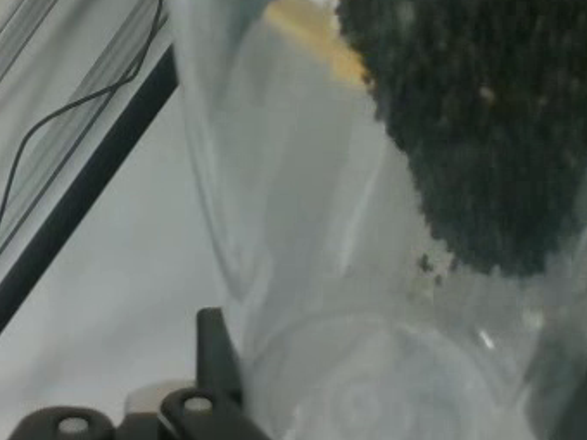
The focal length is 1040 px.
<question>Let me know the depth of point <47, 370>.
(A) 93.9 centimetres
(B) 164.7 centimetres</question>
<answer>B</answer>
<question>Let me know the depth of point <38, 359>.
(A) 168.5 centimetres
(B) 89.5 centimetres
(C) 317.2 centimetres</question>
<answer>A</answer>
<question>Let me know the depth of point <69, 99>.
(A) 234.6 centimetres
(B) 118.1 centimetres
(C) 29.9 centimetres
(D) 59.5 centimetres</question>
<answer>A</answer>
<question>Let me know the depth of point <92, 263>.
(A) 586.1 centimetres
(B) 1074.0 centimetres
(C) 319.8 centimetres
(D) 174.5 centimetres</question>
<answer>D</answer>
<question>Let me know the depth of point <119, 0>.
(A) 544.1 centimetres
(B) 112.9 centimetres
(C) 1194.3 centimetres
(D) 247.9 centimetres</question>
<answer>D</answer>
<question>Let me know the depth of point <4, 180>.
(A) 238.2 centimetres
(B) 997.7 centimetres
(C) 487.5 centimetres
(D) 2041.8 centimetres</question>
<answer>A</answer>
